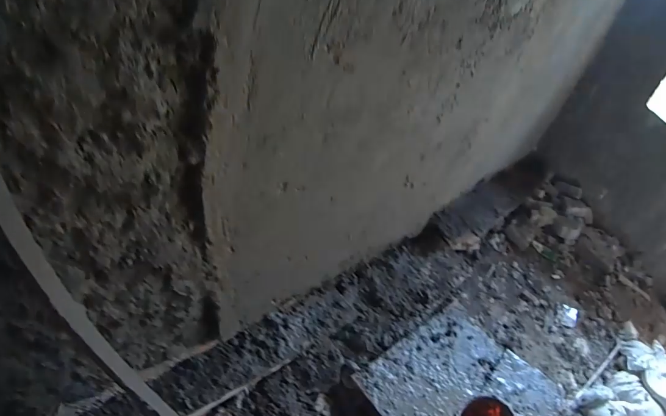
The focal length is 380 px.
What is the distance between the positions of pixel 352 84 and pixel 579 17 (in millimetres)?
1246

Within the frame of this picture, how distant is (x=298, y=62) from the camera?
549 mm

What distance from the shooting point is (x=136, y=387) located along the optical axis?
63.9 centimetres

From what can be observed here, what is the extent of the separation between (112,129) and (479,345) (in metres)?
1.564

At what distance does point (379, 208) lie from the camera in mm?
1187

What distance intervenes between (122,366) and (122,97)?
0.515 m

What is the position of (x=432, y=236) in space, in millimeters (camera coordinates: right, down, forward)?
(477, 139, 1762)

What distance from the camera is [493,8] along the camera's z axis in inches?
29.70

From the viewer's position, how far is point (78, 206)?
47.2 cm

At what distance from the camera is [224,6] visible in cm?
39.9

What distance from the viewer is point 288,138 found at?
66.5 centimetres

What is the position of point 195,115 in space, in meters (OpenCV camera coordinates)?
(-0.200, -0.129, 0.503)

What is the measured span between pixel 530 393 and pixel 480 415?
16.14 inches

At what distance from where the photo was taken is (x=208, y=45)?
16.97 inches

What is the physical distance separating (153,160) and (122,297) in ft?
1.152

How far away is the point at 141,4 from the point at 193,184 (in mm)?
317

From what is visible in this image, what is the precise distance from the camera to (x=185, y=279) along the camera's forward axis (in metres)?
0.779

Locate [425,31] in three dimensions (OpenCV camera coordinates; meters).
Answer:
(0.177, -0.352, 0.672)
